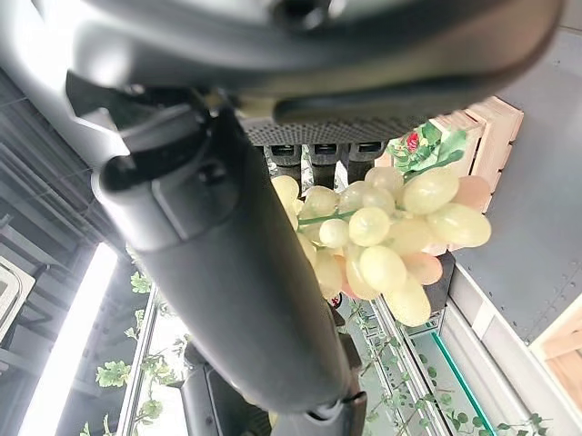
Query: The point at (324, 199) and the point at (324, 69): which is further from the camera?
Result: The point at (324, 199).
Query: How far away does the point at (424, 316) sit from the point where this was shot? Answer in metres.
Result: 0.110 m.
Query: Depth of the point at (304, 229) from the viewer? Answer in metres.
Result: 0.142 m.
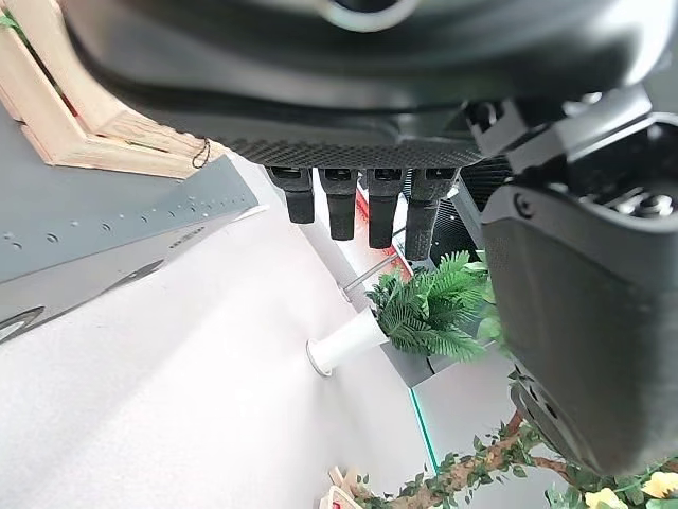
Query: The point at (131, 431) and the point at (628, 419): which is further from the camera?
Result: The point at (131, 431).
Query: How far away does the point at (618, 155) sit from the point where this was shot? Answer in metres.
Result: 0.050 m.
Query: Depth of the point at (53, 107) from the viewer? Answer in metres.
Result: 0.408 m.
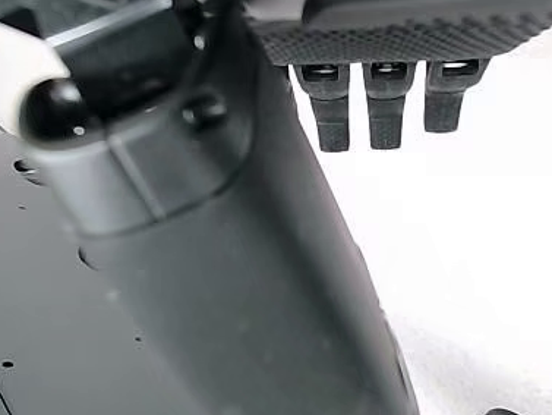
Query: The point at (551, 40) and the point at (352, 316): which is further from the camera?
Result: The point at (551, 40).
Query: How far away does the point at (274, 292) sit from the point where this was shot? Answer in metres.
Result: 0.065 m.
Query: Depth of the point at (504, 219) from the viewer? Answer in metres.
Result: 0.535 m.
